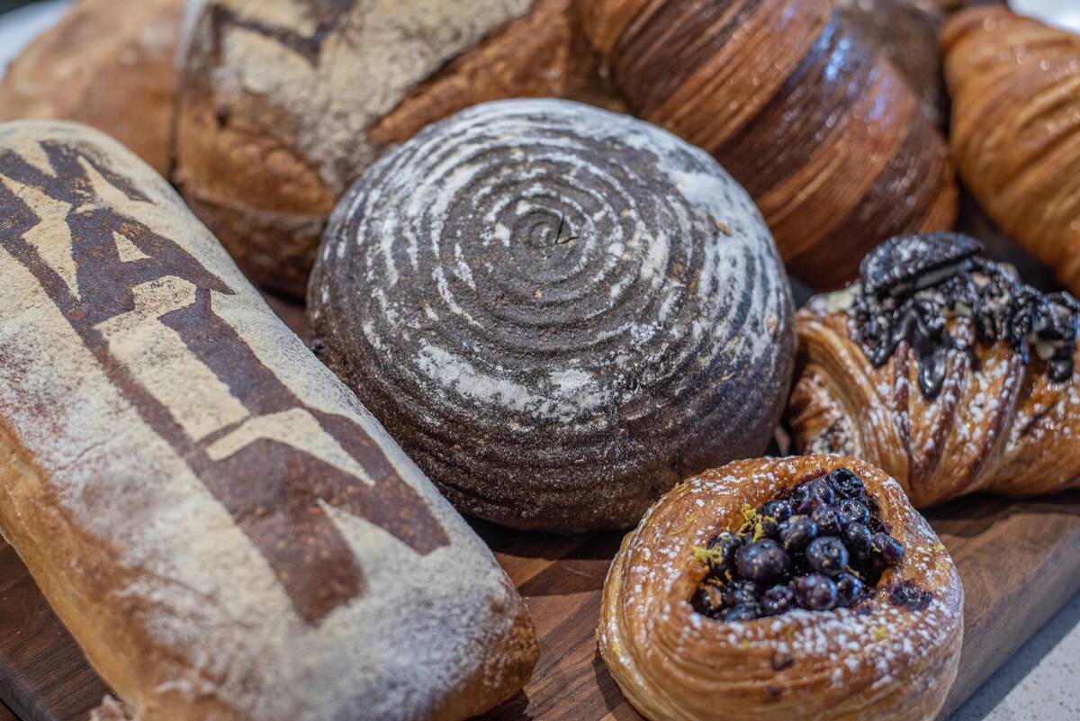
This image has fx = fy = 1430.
Estimate how far from the lens the round sourdough loaf seen at [554, 310] is.
Answer:
around 0.493 m
Estimate how far from the lens the dark berry filling seen at [801, 554] is.
Answer:
around 0.445 m
Estimate how far from the lens the spot at [755, 301] is.
Answer:
around 0.518 m
Estimate how far from the lens the spot at [1046, 76] is.
Answer:
around 0.621 m
Estimate how far from the lens the spot at [264, 139] is.
Answer:
around 0.618 m
Estimate how far from the lens the spot at [216, 616] is.
Answer:
around 0.409 m
If I drew a straight line from the round sourdough loaf seen at [554, 310] to the dark berry filling seen at [801, 554], how long would it be?
Answer:
around 0.119 m
